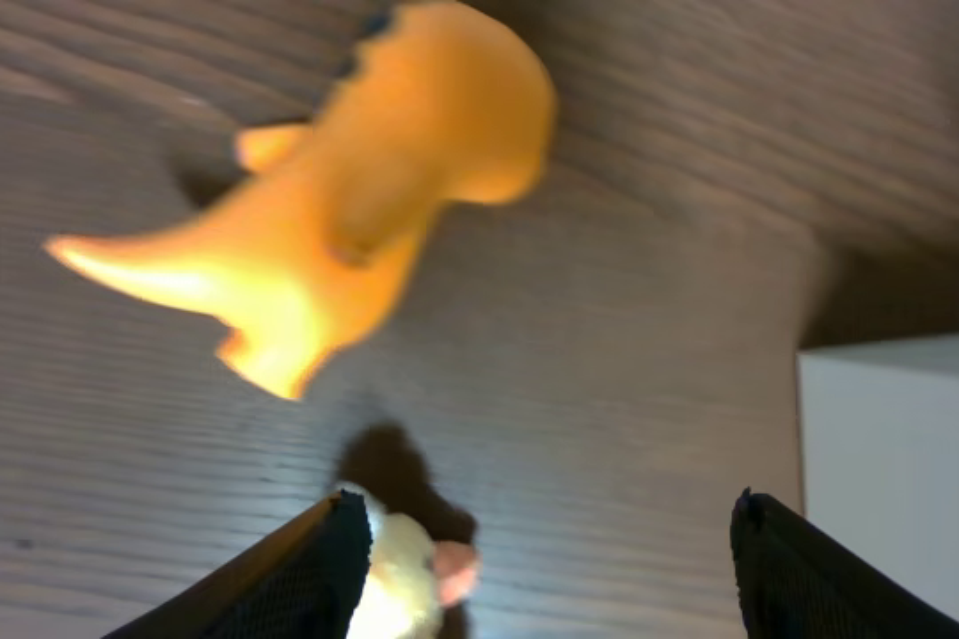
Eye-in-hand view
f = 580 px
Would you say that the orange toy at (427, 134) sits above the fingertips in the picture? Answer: Yes
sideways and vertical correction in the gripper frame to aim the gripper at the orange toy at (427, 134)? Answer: Left: 3.4 cm and up: 4.7 cm
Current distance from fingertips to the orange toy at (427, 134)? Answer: Approx. 11.9 cm
